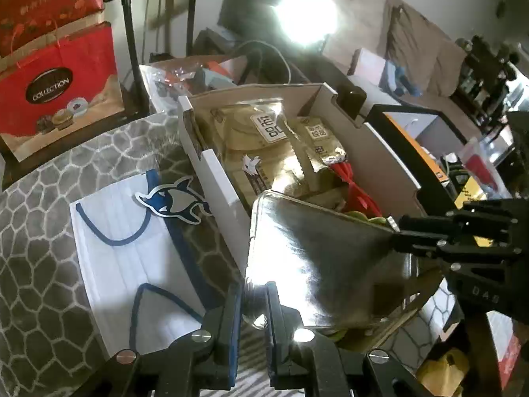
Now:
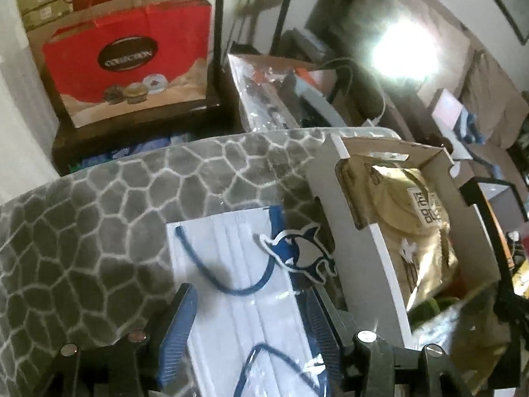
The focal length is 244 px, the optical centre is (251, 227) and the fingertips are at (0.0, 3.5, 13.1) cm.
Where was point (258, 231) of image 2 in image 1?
[136, 191]
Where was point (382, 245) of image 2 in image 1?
[216, 164]
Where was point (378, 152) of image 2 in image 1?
[240, 101]
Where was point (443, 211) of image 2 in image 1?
[332, 139]
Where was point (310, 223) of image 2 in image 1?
[183, 177]
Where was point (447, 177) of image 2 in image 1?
[332, 107]
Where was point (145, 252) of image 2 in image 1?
[56, 229]
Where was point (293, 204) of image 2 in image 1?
[168, 165]
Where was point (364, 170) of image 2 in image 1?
[210, 115]
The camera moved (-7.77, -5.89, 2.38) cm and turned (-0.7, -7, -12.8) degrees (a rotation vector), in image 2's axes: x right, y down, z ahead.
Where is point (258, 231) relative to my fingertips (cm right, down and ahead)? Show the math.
Match in image 1: (136, 191)
Lens distortion: too large to triangulate
Estimated depth: about 19.8 cm
Right of the camera = (x - centre x) * depth / focal length = (258 - 251) * 19.8 / 244 = 0.6 cm
Down from the camera = (y - centre y) * depth / focal length = (231 - 227) * 19.8 / 244 = 0.3 cm
Offset = (right, down, depth) - fingertips = (0.6, 0.3, 19.8) - (0.0, 3.5, 13.1) = (0.6, -3.2, 6.7) cm
Would the fingertips close on that exact spot? no
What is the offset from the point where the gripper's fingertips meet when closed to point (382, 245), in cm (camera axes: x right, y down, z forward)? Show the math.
Match in image 1: (216, 164)
Lens distortion: too large to triangulate
Estimated depth: about 13.9 cm
Right of the camera: about 8.4 cm
Down from the camera: about 1.1 cm
Offset = (right, down, depth) - fingertips = (8.4, 1.1, 13.9) - (0.0, 3.5, 13.1) = (8.4, -2.4, 0.8) cm
Would the fingertips close on that exact spot? no
